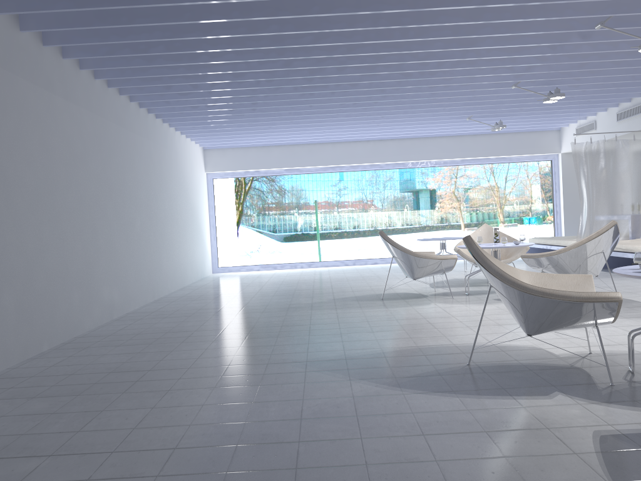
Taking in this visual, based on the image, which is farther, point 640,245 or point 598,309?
point 640,245

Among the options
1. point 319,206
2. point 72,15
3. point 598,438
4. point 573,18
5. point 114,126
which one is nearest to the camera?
point 598,438

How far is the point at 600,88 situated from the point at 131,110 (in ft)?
19.8

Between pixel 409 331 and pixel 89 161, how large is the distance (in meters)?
3.44

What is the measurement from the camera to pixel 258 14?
166 inches

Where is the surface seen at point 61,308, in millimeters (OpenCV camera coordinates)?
(-2164, 566, 4629)

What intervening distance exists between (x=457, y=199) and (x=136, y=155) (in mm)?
7981

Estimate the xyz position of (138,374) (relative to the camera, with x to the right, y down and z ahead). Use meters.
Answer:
(-1.13, 0.83, 3.45)

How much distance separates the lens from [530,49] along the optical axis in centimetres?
561

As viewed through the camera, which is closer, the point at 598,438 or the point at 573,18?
the point at 598,438

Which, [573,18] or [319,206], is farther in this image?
[319,206]

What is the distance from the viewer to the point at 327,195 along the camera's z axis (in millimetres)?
12691

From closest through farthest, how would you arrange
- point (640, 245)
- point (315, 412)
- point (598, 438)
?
1. point (598, 438)
2. point (315, 412)
3. point (640, 245)

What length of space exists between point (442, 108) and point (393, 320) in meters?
4.67

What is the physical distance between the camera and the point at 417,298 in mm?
6066

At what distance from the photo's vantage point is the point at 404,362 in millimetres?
3384

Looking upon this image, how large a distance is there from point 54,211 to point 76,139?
846 mm

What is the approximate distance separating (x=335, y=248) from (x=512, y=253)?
603 centimetres

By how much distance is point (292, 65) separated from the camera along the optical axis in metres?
5.61

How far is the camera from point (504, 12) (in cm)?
456

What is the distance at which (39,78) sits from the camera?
4.48 meters

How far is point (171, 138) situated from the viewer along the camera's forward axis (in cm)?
847

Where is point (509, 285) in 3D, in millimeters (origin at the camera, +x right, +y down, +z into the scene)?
(961, 228, 2826)
